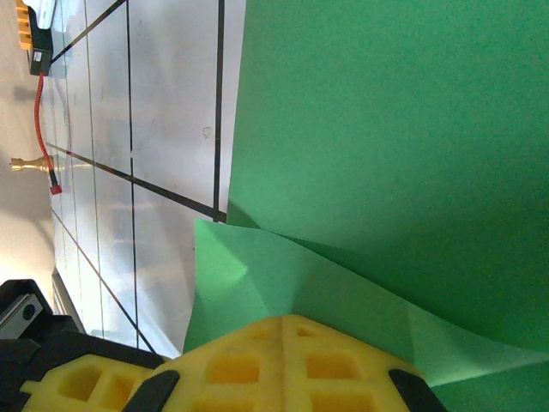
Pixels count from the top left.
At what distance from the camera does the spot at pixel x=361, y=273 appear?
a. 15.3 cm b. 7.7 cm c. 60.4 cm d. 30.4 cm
b
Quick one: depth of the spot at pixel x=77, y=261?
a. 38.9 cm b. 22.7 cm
a
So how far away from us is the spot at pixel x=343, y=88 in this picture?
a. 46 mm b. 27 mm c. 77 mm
c
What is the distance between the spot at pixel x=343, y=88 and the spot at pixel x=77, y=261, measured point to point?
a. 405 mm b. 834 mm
a
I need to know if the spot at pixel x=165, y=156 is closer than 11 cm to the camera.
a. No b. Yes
a
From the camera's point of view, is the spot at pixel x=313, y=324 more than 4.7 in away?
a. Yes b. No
b
